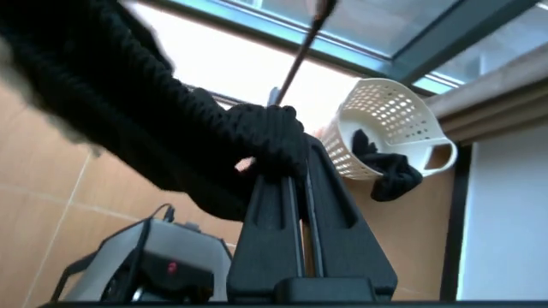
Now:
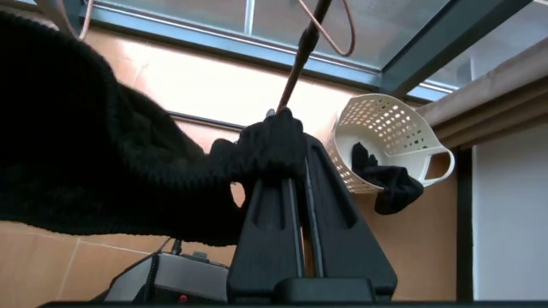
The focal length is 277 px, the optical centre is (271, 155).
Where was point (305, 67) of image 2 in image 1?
[313, 47]
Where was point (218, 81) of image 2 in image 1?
[224, 53]
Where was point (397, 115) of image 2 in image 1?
[403, 103]
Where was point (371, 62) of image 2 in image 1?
[381, 49]
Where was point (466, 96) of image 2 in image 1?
[475, 89]
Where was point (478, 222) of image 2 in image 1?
[470, 219]
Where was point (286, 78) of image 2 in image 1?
[292, 57]
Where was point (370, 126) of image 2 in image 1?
[374, 113]
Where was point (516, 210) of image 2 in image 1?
[510, 208]
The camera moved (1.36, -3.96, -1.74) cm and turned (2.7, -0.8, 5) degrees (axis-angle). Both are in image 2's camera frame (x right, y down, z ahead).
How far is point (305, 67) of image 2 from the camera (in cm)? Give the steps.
Match in image 1: (313, 47)
Lens distortion: small
Corrected for the turn = (313, 47) rotated by (-2.7, 0.8, -5) degrees = (307, 58)
Parallax in y = 58 - 67 = -9 px, too small to triangulate
Depth by eye: about 137.4 cm
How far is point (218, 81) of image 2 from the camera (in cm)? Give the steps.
Match in image 1: (224, 53)
Lens distortion: small
Corrected for the turn = (224, 53) rotated by (-2.7, 0.8, -5) degrees = (221, 72)
Parallax in y = 72 - 81 = -9 px, too small to triangulate
Depth by eye: about 134.6 cm
